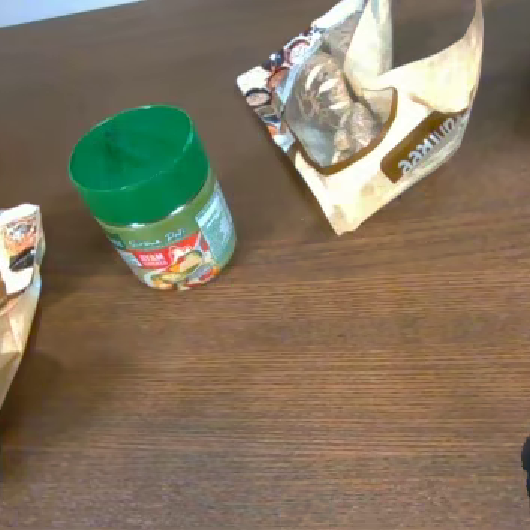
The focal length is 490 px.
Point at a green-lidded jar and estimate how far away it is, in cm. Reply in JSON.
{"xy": [139, 169], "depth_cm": 23.0}
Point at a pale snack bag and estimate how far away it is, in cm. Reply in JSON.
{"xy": [366, 120], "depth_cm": 29.4}
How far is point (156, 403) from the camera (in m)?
0.24
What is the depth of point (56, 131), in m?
0.43
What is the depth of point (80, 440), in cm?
24.0
